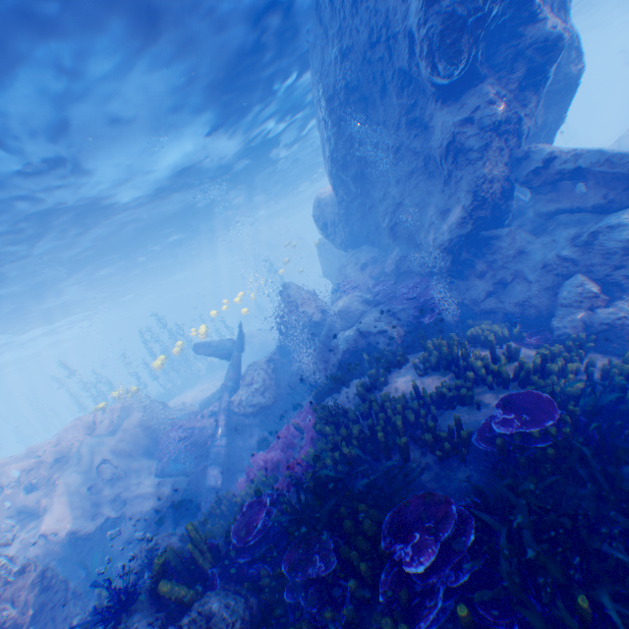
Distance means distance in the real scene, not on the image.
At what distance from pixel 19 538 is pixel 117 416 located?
16.0 feet

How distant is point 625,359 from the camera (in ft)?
20.7

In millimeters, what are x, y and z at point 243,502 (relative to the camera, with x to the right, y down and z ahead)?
(-1398, 3693, 6172)

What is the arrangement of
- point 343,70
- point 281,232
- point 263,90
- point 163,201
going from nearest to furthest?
1. point 343,70
2. point 263,90
3. point 163,201
4. point 281,232

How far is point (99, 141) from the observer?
10883 mm

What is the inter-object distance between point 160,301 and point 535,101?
8208cm

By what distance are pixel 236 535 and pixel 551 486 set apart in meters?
5.10

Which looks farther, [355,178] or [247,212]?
[247,212]

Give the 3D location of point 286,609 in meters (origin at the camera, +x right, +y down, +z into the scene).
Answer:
(-0.40, 4.21, 4.48)

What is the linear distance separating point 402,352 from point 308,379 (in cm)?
566

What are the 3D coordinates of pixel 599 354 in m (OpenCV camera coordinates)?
(6.78, 0.95, 7.49)

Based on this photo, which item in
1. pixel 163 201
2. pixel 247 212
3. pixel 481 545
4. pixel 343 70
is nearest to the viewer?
pixel 481 545

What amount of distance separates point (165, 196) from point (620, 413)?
20.8m

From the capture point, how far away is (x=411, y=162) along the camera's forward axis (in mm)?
11344

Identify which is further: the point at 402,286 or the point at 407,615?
the point at 402,286

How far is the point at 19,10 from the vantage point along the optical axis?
6121mm

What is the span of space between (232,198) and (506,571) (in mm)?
27135

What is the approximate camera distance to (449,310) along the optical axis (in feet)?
35.6

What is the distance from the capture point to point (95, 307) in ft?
131

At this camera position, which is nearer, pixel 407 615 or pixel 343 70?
pixel 407 615

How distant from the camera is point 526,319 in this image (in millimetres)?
9594

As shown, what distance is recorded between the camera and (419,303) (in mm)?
11203

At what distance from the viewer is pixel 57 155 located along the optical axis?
10.5m
